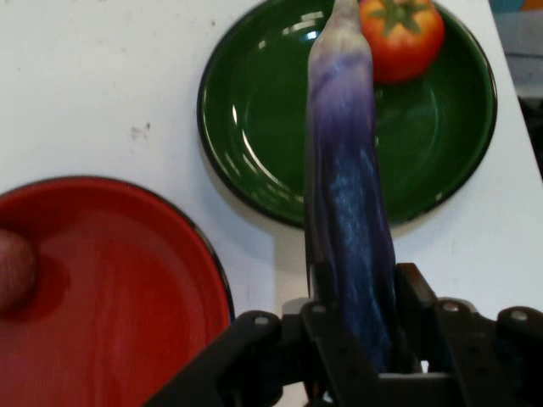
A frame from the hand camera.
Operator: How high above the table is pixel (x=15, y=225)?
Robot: It's 2.0 centimeters up.
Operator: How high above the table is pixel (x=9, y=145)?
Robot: It's 0.0 centimeters up.
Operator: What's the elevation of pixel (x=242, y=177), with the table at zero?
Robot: Its height is 2.2 centimeters.
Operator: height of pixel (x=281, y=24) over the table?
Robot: Its height is 1.6 centimeters.
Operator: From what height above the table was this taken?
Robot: The camera is at 37.5 centimeters.
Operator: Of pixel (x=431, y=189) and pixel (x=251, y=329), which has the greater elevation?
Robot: It's pixel (x=251, y=329).
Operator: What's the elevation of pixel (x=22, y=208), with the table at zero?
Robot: It's 2.7 centimeters up.
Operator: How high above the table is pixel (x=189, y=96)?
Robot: Its height is 0.0 centimeters.
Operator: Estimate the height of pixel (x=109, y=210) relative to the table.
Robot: Its height is 1.7 centimeters.
